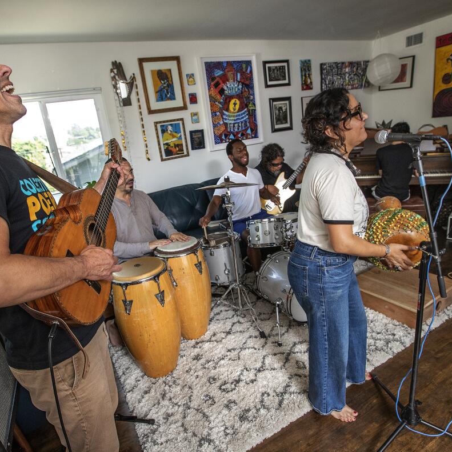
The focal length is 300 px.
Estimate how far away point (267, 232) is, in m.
2.482
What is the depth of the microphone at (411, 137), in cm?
111.5
